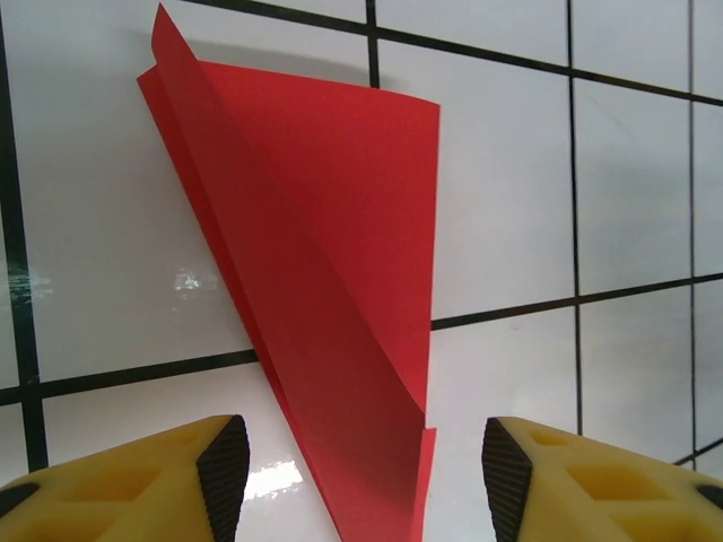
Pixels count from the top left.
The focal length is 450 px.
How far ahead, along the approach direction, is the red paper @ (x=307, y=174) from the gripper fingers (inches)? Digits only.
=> 2.5
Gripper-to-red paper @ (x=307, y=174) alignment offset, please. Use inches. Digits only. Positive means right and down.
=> (-0.7, -1.6)
